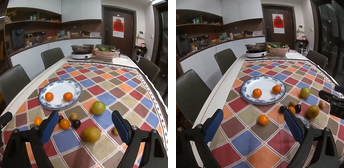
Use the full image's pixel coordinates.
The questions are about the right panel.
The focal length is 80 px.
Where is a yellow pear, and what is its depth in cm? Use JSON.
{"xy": [313, 111], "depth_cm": 20.2}
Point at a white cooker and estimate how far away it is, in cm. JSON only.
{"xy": [256, 54], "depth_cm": 79.9}
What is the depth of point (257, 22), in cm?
162.1
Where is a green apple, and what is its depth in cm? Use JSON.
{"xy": [305, 92], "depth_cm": 28.2}
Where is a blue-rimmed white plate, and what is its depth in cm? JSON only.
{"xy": [249, 84], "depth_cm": 42.0}
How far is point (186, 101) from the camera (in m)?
0.51
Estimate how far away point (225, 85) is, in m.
0.45
